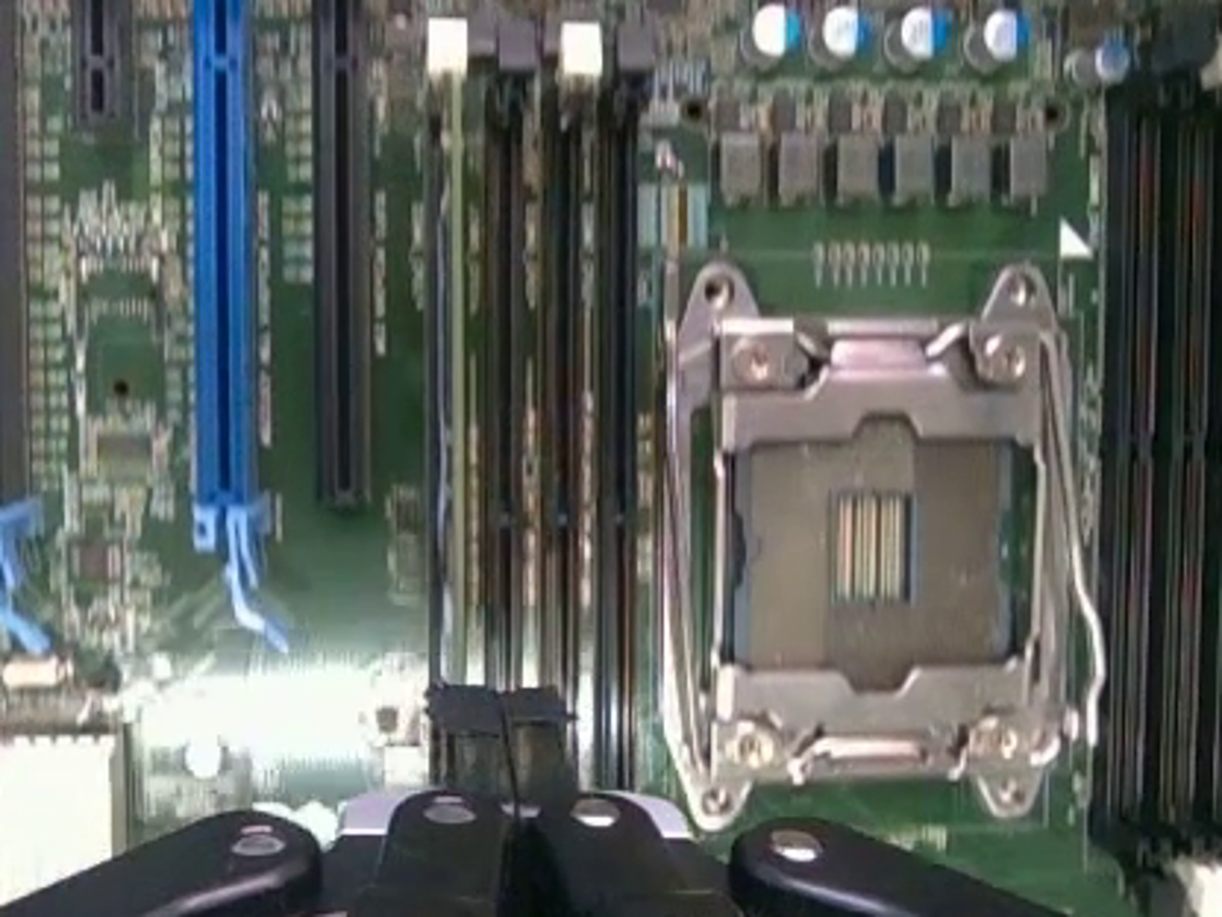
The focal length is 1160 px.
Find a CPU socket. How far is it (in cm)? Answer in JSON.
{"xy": [873, 559], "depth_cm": 21.0}
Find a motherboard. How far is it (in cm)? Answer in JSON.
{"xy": [265, 245], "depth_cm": 20.6}
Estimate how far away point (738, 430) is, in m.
0.20
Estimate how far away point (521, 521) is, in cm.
20.8
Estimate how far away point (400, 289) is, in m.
0.21
